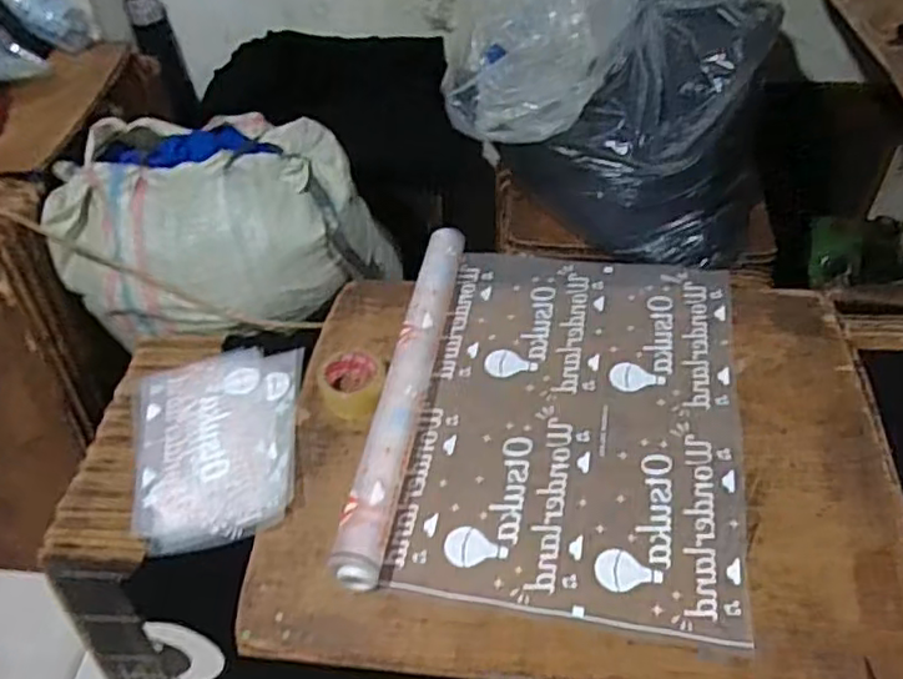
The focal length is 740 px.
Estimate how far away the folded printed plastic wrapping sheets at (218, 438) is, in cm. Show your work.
Edges: (216, 355), (216, 547)
True size ≈ 27.2 cm
Apparent size = 547 - 355 = 192 px
Depth = focal length * true size / apparent size = 740 * 27.2 / 192 = 104.8 cm
